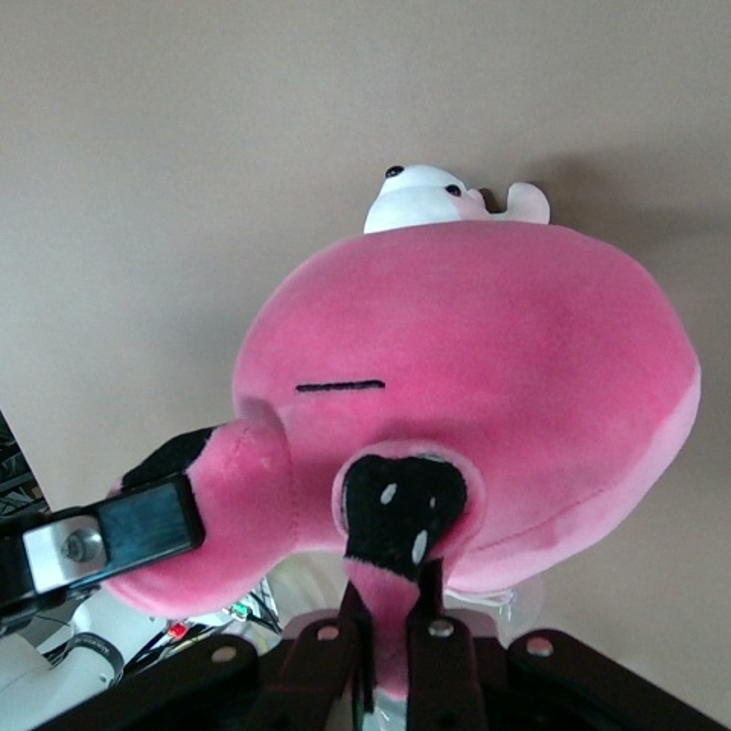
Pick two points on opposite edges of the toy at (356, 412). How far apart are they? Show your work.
Physical size ~ 12.0 cm
Opposite edges: (252, 328), (548, 567)
Apparent size = sqrt((548 - 252)**2 + (567 - 328)**2) = 380 px
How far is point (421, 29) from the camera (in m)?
0.48
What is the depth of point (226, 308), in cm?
76.2
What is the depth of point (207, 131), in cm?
65.1
